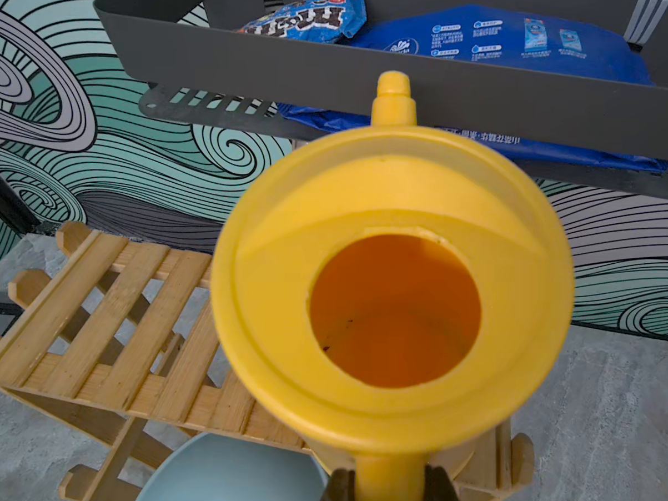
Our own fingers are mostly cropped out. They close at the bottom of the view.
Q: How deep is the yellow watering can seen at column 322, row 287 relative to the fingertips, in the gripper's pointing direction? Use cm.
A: 2.3
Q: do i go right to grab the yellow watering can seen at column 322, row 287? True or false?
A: false
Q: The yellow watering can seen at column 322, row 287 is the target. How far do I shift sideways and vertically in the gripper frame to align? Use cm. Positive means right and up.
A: -1.6, 4.1
